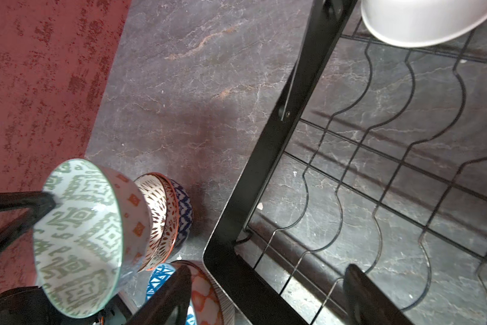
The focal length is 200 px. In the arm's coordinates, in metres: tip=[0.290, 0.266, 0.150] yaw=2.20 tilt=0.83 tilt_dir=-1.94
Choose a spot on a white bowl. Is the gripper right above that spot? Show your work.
White bowl: at (411, 16)
Spot straight below the gripper: (329, 237)
Offset right in the image ≈ 0.085 m
Offset up in the image ≈ 0.159 m
Image right, in the arm's axes = (cos(yaw), sin(yaw)) = (cos(2.20), sin(2.20)) = (-0.589, 0.808)
Image up, in the arm's axes = (-sin(yaw), cos(yaw)) = (-0.808, -0.589)
Move = offset right × image right + offset up × image up = 0.085 × (-0.589, 0.808) + 0.159 × (-0.808, -0.589) = (-0.179, -0.025) m
Target = tip + move = (0.290, 0.266) + (-0.179, -0.025) = (0.111, 0.241) m
Distance to move = √((-0.179)² + (-0.025)²) = 0.181 m
Lined up (within 0.02 m)? 0.181 ≥ 0.02, so no
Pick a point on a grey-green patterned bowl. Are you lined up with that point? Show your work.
Grey-green patterned bowl: at (91, 236)
Spot straight below the gripper: (329, 237)
Offset right in the image ≈ -0.211 m
Offset up in the image ≈ 0.003 m
Image right, in the arm's axes = (cos(yaw), sin(yaw)) = (cos(2.20), sin(2.20)) = (-0.589, 0.808)
Image up, in the arm's axes = (-sin(yaw), cos(yaw)) = (-0.808, -0.589)
Move = offset right × image right + offset up × image up = -0.211 × (-0.589, 0.808) + 0.003 × (-0.808, -0.589) = (0.122, -0.172) m
Target = tip + move = (0.290, 0.266) + (0.122, -0.172) = (0.412, 0.094) m
Distance to move = √(0.122² + (-0.172)²) = 0.211 m
Lined up (within 0.02 m)? 0.211 ≥ 0.02, so no
